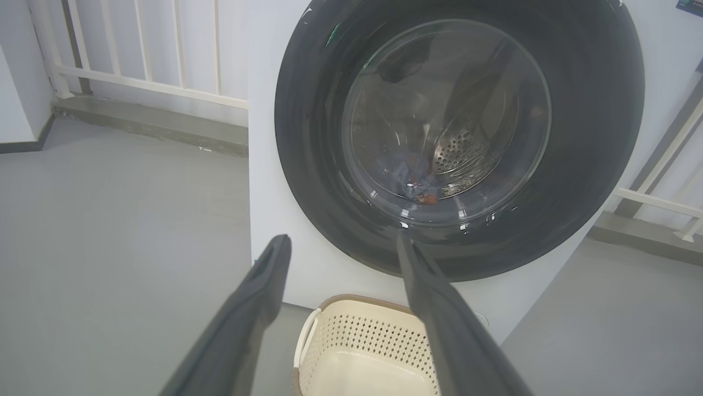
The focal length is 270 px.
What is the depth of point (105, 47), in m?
1.136
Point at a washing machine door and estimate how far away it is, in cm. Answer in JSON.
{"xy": [307, 137], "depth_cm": 40.7}
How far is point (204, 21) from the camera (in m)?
1.053
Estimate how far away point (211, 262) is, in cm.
72.6
